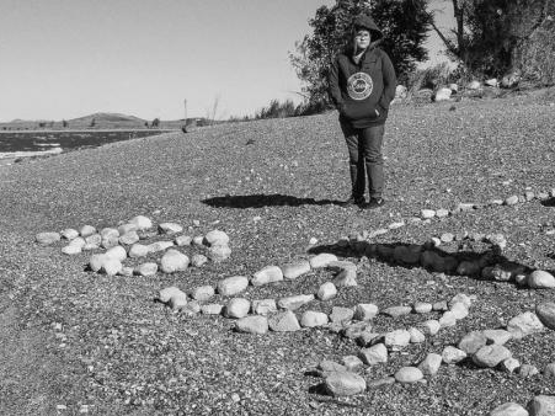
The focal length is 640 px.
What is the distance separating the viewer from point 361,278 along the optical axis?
5222mm

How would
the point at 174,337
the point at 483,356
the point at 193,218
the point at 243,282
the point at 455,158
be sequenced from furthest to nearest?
1. the point at 455,158
2. the point at 193,218
3. the point at 243,282
4. the point at 174,337
5. the point at 483,356

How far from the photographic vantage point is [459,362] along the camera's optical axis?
3.68 meters

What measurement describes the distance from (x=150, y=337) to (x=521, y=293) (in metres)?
2.65

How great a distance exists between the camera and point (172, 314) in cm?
476

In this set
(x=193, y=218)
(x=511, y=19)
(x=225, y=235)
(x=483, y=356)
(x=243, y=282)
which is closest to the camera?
(x=483, y=356)

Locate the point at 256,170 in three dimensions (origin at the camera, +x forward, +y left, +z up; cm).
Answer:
(1041, 34, 61)

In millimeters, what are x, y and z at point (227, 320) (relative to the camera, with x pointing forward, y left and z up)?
(4603, 361, -812)

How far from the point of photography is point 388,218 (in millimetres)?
6882

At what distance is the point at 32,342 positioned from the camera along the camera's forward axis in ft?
14.2

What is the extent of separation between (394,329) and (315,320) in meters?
0.55

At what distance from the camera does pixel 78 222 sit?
8.37 m

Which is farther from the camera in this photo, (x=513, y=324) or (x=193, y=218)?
(x=193, y=218)

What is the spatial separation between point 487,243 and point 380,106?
2070 mm

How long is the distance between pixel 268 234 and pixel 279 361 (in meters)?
2.96

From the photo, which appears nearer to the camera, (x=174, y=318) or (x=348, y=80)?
(x=174, y=318)

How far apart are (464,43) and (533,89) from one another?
261 inches

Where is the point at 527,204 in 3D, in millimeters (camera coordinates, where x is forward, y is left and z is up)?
(6626, -2637, 32)

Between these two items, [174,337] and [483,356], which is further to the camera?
[174,337]

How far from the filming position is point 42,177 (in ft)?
41.8

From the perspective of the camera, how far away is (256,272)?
18.3 ft

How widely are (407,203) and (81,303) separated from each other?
12.9 feet

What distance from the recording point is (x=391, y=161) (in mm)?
9663
